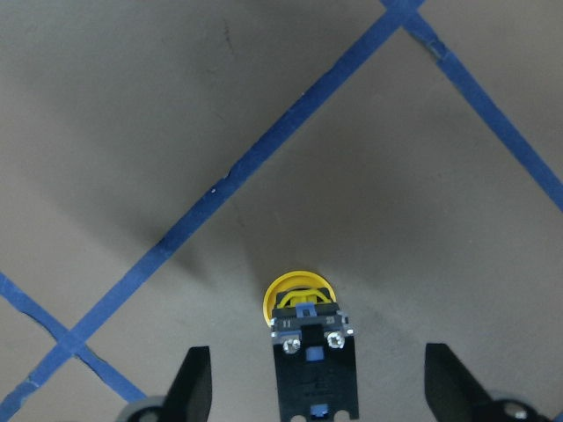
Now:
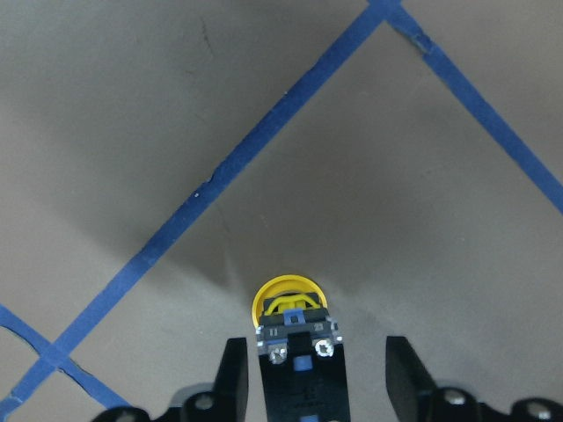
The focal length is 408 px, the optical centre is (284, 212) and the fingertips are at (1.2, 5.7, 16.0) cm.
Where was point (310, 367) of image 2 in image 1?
[321, 357]
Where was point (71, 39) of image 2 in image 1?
[99, 36]
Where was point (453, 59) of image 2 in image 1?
[466, 65]
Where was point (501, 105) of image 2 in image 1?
[512, 110]
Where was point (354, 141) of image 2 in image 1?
[368, 143]
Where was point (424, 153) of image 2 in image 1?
[435, 156]
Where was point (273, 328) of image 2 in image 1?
[286, 320]
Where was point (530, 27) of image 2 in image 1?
[541, 35]
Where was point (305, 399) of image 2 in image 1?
[316, 388]
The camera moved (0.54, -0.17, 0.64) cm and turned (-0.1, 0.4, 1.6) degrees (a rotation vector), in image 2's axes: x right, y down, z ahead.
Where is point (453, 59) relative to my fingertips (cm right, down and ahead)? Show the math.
In image 1: (466, 65)
Lens distortion: small
Without the rotation = (466, 65) rotated by (0.1, -0.4, -1.6) degrees = (459, 60)
Shift in x = 459 − 453 = 6 px, too small to triangulate
Depth ≈ 20.1 cm
Right of the camera = (x − centre x) × depth ÷ focal length = (453 − 284) × 20.1 ÷ 408 = 8.3 cm
Down from the camera = (y − centre y) × depth ÷ focal length = (59 − 212) × 20.1 ÷ 408 = -7.5 cm
Offset = (right, down, depth) − fingertips = (8.3, -7.5, 20.1) − (1.2, 5.7, 16.0) = (7.1, -13.2, 4.1) cm
Between the fingers? no
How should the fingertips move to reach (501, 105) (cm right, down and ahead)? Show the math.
In image 1: (512, 110)
Lens distortion: small
Without the rotation = (512, 110) rotated by (0.1, -0.4, -1.6) degrees = (505, 103)
Shift in x = 505 − 501 = 4 px, too small to triangulate
Depth ≈ 20.6 cm
Right of the camera = (x − centre x) × depth ÷ focal length = (501 − 284) × 20.6 ÷ 408 = 11.0 cm
Down from the camera = (y − centre y) × depth ÷ focal length = (105 − 212) × 20.6 ÷ 408 = -5.4 cm
Offset = (right, down, depth) − fingertips = (11.0, -5.4, 20.6) − (1.2, 5.7, 16.0) = (9.8, -11.1, 4.6) cm
Between the fingers? no
